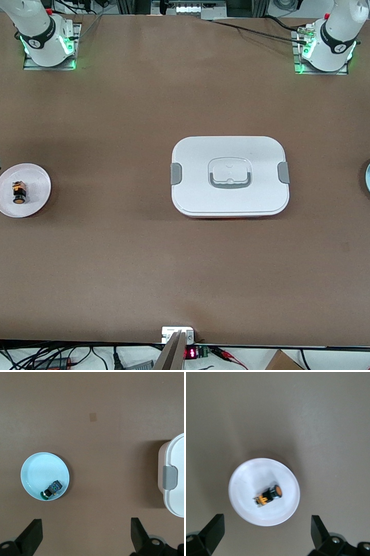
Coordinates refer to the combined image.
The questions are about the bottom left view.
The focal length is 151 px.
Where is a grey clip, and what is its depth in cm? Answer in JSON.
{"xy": [170, 479], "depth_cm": 39.7}
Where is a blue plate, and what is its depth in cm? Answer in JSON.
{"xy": [36, 474], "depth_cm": 57.4}
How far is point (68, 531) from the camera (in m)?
0.603
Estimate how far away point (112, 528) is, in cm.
59.1
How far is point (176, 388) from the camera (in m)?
0.512
